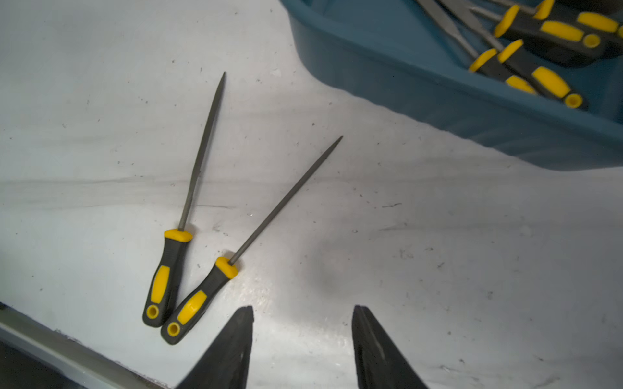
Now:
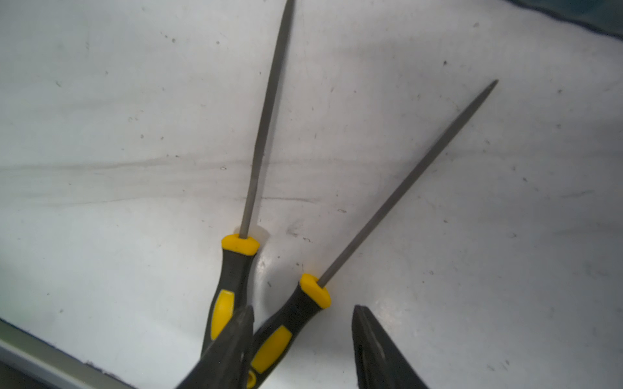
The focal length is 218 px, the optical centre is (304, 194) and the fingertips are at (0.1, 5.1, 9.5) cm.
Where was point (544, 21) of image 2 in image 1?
[368, 104]
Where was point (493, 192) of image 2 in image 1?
[342, 203]
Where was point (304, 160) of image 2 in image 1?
[226, 181]
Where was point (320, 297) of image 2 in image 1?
[227, 271]
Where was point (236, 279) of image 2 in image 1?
[172, 258]
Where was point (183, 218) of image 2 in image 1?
[141, 218]
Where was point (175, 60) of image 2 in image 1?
[146, 114]
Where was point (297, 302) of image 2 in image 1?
[214, 275]
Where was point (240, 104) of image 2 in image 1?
[186, 144]
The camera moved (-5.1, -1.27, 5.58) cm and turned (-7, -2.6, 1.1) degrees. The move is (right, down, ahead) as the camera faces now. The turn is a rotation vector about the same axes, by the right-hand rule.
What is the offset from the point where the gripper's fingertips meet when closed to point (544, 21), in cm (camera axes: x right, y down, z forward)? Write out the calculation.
Match in image 1: (368, 104)
Lens distortion: small
Corrected for the turn = (368, 104) rotated by (7, 2.6, -1.1) degrees = (381, 68)
Shift in x = 381 - 544 = -163 px
Pixels from centre = 381 - 304 = 77 px
Depth = (focal length · move right - pixels from centre · move ahead) / shift = (218 · (-5.1) - 77 · 5.58) / (-163) = (-1111.8 - 429.66) / (-163) = -1541.46 / (-163) = 9.5 cm
Right of the camera ≈ 10.5 cm
Down from the camera ≈ -7.0 cm
Offset = (right, down, depth) - fingertips = (10.5, -7.0, 9.5) - (0.1, 5.1, 9.5) = (10.4, -12.1, 0.0) cm
Between the fingers? no
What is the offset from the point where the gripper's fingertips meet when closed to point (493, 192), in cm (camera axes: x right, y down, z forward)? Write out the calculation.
Match in image 1: (342, 203)
Lens distortion: small
Corrected for the turn = (342, 203) rotated by (7, 2.6, -1.1) degrees = (352, 175)
Shift in x = 352 - 493 = -141 px
Pixels from centre = 352 - 304 = 48 px
Depth = (focal length · move right - pixels from centre · move ahead) / shift = (218 · (-5.1) - 48 · 5.58) / (-141) = (-1111.8 - 267.84) / (-141) = -1379.64 / (-141) = 9.8 cm
Right of the camera = (x - centre x) · depth / focal length = (493 - 304) · 9.8 / 218 = 8.5 cm
Down from the camera = (y - centre y) · depth / focal length = (192 - 194) · 9.8 / 218 = -0.1 cm
Offset = (right, down, depth) - fingertips = (8.5, -0.1, 9.8) - (0.1, 5.1, 9.5) = (8.4, -5.2, 0.3) cm
Between the fingers? no
